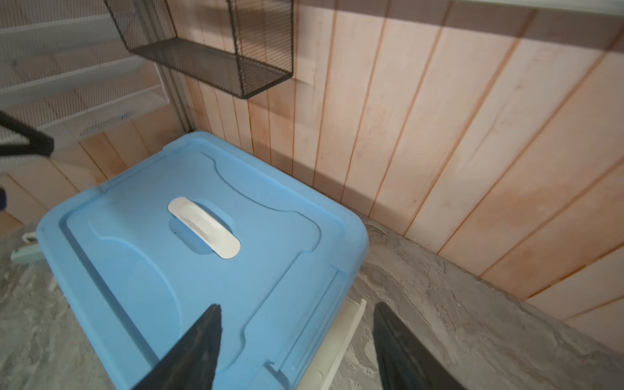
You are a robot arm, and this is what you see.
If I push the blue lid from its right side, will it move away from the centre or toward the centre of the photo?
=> away from the centre
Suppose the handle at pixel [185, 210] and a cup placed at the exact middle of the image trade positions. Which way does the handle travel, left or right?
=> right
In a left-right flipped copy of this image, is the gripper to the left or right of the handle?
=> left
